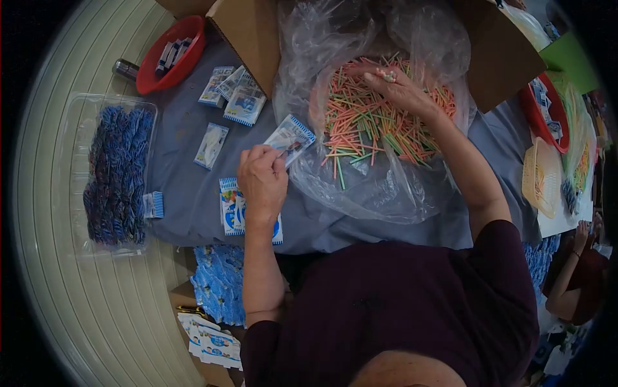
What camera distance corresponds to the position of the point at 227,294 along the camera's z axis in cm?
58.8

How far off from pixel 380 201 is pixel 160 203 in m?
0.543

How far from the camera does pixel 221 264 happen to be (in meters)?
0.592

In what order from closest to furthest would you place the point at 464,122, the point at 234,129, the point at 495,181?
the point at 495,181, the point at 464,122, the point at 234,129

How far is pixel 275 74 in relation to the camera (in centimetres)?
33.8

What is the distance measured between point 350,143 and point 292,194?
146mm

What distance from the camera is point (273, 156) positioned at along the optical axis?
0.319 metres

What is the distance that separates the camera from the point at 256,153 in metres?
0.311

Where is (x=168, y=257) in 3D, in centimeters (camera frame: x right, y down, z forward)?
(-69.3, 29.2, 71.1)

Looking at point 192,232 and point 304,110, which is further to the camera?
point 192,232

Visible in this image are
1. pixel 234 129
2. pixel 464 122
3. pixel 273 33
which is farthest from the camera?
pixel 234 129

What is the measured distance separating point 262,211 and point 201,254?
0.481 m

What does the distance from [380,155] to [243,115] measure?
28.6cm

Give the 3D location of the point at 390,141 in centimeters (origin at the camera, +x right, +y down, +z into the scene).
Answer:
(13.7, -10.1, 34.2)

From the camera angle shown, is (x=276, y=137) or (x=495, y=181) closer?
(x=495, y=181)

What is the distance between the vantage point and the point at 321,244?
367mm

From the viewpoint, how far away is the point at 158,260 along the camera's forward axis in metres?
0.633

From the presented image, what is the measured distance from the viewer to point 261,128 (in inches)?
15.41

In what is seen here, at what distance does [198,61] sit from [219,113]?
21.8 cm

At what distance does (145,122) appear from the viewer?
393 mm

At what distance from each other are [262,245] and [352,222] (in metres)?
0.166

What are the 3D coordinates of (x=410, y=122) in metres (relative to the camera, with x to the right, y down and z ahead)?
(0.186, -0.145, 0.343)

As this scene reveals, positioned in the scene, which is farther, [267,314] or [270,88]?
[270,88]
